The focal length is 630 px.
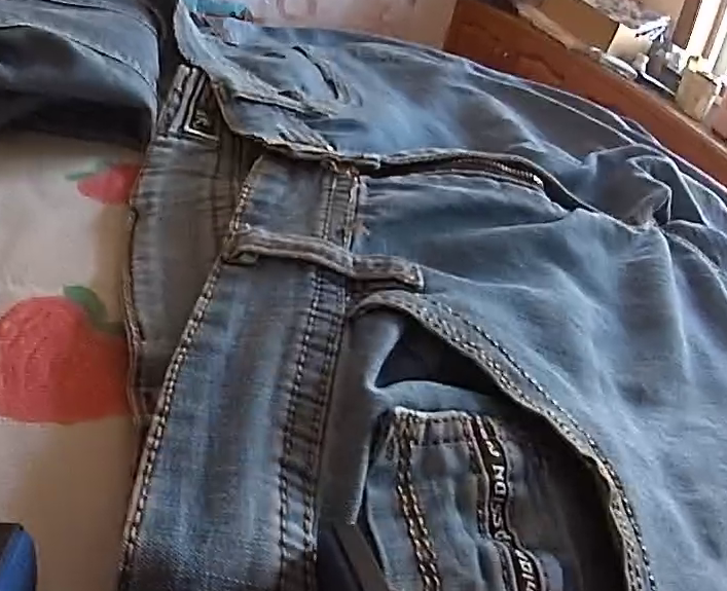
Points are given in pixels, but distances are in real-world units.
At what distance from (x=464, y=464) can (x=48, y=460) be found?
9.4 cm

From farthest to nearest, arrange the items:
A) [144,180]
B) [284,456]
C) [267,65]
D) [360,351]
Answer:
1. [267,65]
2. [144,180]
3. [360,351]
4. [284,456]

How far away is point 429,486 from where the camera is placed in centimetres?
13.7

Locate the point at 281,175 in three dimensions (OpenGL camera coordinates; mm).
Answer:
(-27, 41, -217)

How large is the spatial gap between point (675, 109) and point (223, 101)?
169.9cm

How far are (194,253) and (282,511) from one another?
3.70 inches

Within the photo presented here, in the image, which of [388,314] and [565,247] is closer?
[388,314]

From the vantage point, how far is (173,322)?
158 mm

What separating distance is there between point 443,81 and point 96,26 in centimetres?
24.6

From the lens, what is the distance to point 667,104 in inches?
63.70

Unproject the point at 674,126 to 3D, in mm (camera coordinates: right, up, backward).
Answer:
(842, 453, -1505)

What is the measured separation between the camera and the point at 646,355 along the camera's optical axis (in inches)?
9.26

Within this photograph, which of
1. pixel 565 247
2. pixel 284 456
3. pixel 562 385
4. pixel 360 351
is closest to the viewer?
pixel 284 456

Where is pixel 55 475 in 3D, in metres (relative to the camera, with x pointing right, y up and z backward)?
(-0.064, -0.038, -0.120)

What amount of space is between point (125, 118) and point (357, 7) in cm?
212.3

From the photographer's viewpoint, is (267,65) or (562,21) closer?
(267,65)

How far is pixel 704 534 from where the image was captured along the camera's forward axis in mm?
167

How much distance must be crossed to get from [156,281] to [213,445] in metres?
0.066

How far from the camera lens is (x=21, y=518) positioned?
0.109 m

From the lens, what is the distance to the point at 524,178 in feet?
0.860

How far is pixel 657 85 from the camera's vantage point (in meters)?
1.750

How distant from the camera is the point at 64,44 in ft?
0.693

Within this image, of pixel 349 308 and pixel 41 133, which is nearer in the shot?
pixel 349 308
